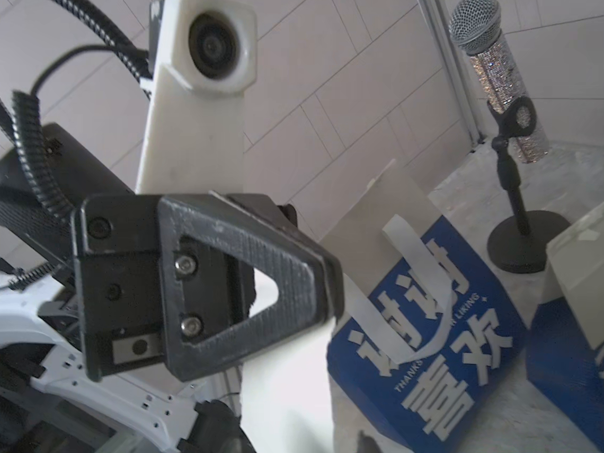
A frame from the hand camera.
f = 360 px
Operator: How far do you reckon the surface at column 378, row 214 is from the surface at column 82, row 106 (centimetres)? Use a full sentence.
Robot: The 3D distance between the surface at column 378, row 214 and the surface at column 82, row 106 comes to 54.1 centimeters.
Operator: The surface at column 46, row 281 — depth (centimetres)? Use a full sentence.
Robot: Judging by eye, the surface at column 46, row 281 is 30.2 centimeters from the camera.
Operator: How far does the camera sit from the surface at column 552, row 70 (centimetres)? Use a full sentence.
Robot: Along the camera's viewing axis, the surface at column 552, row 70 is 61.7 centimeters out.
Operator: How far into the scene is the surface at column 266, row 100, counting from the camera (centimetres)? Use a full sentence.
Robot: The surface at column 266, row 100 sits 70.9 centimeters from the camera.
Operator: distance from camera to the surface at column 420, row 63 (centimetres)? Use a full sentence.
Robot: From where the picture was taken, the surface at column 420, row 63 is about 78.3 centimeters away.
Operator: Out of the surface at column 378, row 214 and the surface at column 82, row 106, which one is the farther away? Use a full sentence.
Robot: From the camera's viewpoint, the farther of the surface at column 378, row 214 and the surface at column 82, row 106 is the surface at column 82, row 106.
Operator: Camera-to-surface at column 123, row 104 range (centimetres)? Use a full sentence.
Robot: In camera coordinates, the surface at column 123, row 104 has a depth of 63.6 centimeters.
